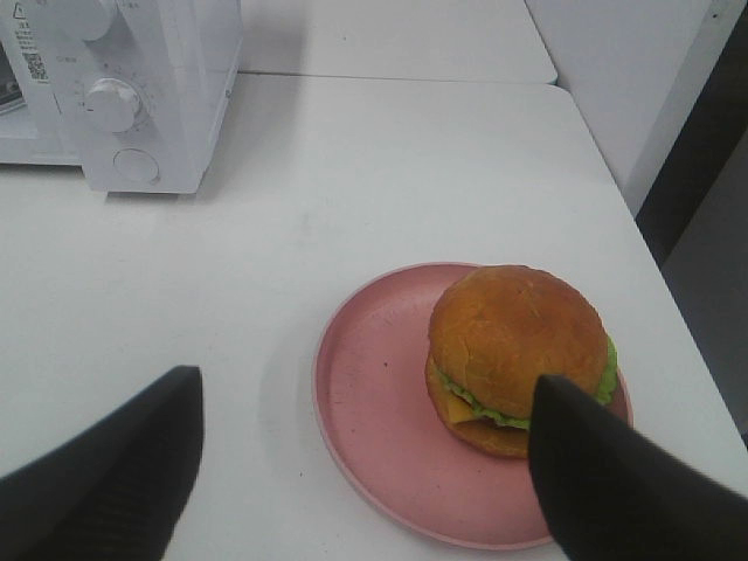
**Question:** Could you estimate how far the burger at [517, 354] is from the fingertips of the gripper?
A: 2.1 centimeters
B: 4.5 centimeters
C: 19.2 centimeters
D: 9.3 centimeters
**Answer:** C

**Question:** How much approach distance remains between the fingertips and the pink plate at [374, 402]?
A: 9.1 centimeters
B: 22.5 centimeters
C: 14.3 centimeters
**Answer:** B

